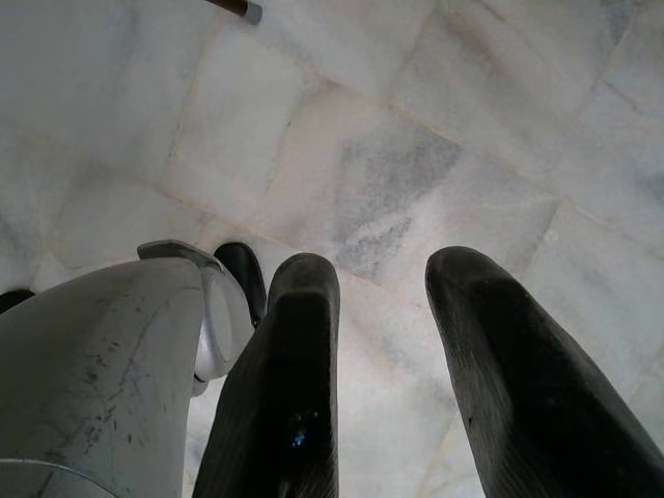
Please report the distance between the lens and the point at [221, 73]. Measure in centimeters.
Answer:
That's 60.9 cm.
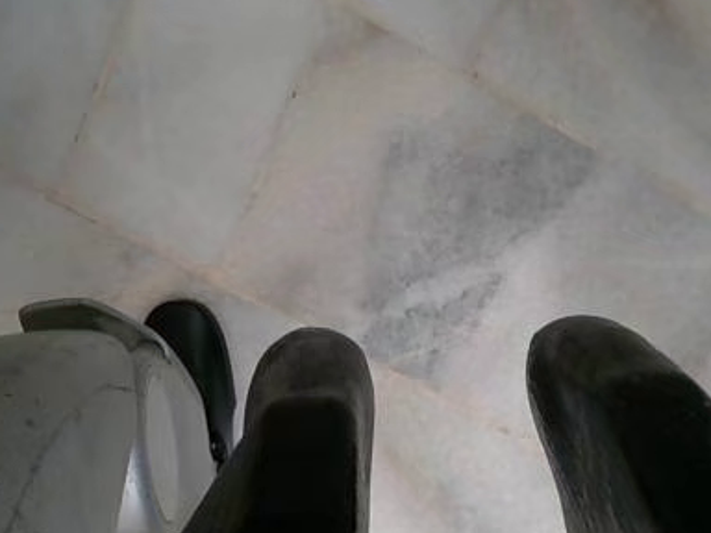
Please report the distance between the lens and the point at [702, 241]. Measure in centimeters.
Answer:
That's 66.5 cm.
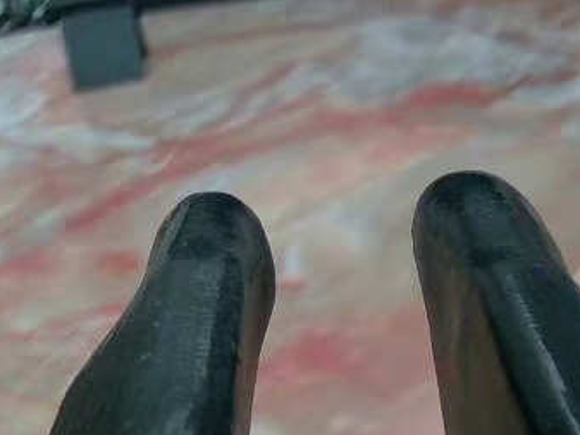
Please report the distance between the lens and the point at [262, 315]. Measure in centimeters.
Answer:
That's 8.9 cm.
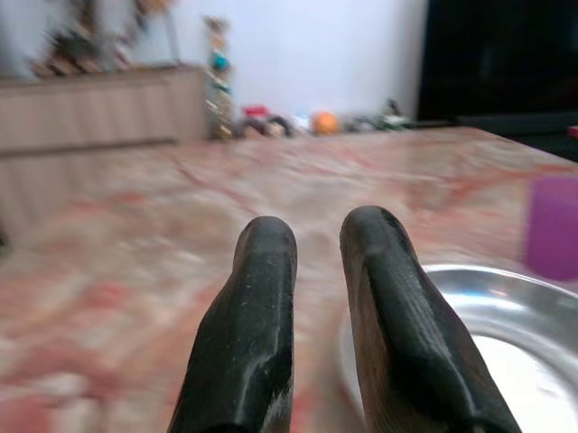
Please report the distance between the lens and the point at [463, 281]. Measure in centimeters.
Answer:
That's 30.0 cm.
